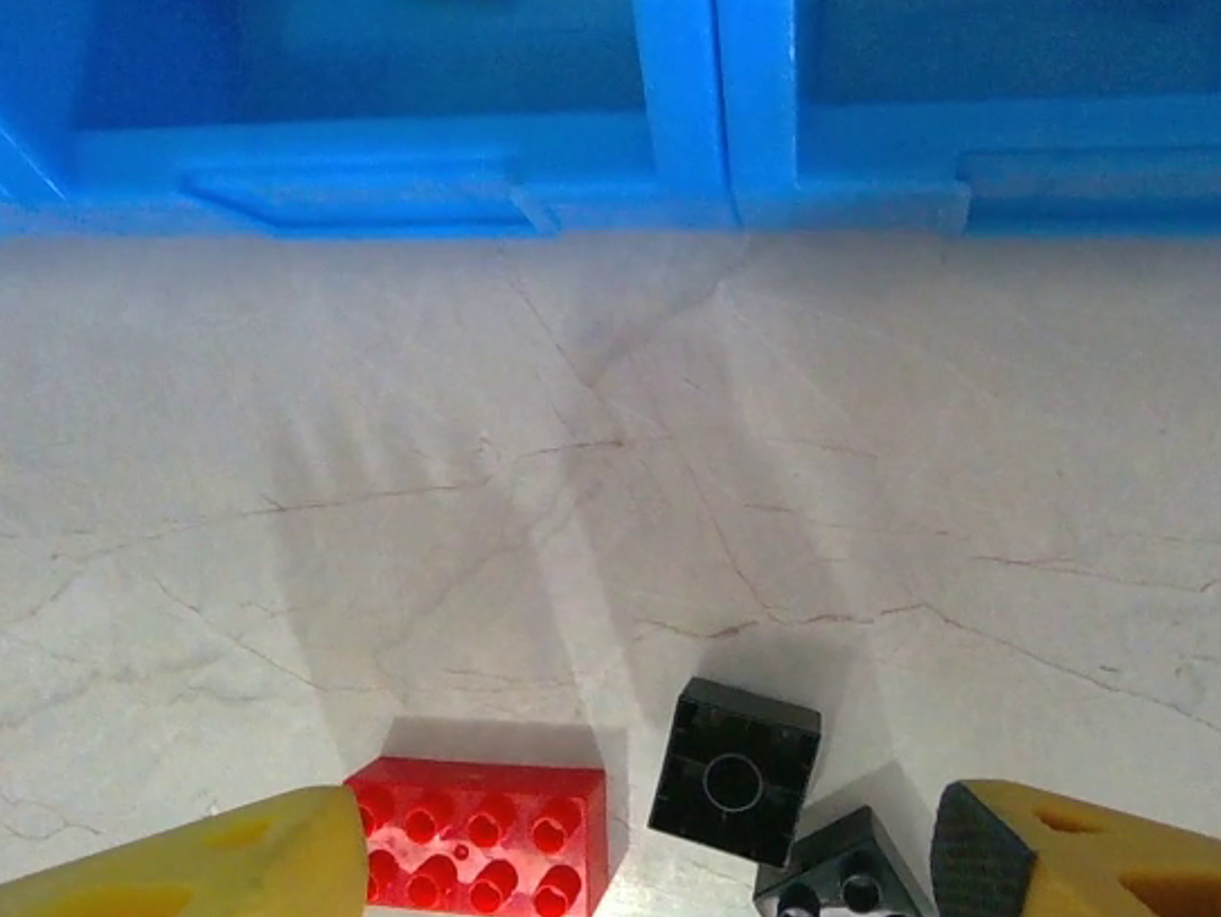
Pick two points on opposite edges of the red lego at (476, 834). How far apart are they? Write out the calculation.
Actual size ≈ 3.5 cm
Endpoints: (472, 916), (481, 763)
Size in pixels = sqrt((481 - 472)^2 + (916 - 763)^2) = 153 px
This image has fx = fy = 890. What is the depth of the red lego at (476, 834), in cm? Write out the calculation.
Depth = focal length * actual size / size in pixels = 890 * 3.5 / 153 = 20.4 cm
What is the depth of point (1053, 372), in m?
0.20
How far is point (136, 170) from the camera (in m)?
0.18
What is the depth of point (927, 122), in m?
0.15
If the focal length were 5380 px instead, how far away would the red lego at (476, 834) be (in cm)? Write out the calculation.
Depth = focal length * actual size / size in pixels = 5380 * 3.5 / 153 = 123.1 cm
